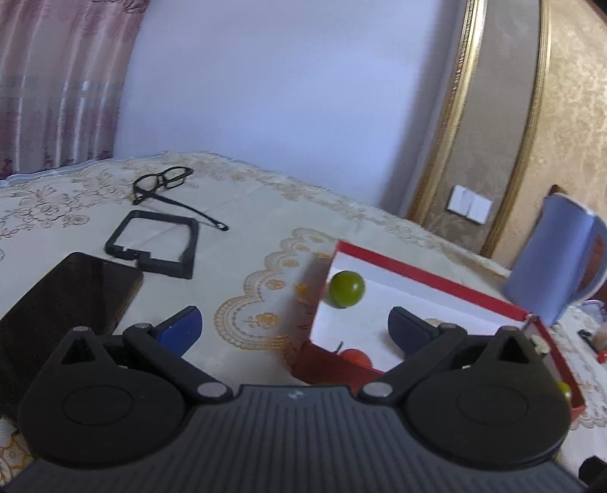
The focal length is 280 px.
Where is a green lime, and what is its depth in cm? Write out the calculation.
Position in the image: (346, 289)
Opposite edges: (346, 270), (346, 307)
Size in pixels = 307 - 270 = 37 px
Real size: about 3.4 cm
Depth = focal length * real size / size in pixels = 280 * 3.4 / 37 = 25.7 cm
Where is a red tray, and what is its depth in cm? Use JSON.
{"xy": [428, 280], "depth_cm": 31.5}
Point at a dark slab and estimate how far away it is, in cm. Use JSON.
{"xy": [64, 303], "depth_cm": 14.3}
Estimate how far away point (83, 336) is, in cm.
7.1
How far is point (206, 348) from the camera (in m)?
0.174
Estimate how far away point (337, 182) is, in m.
0.981
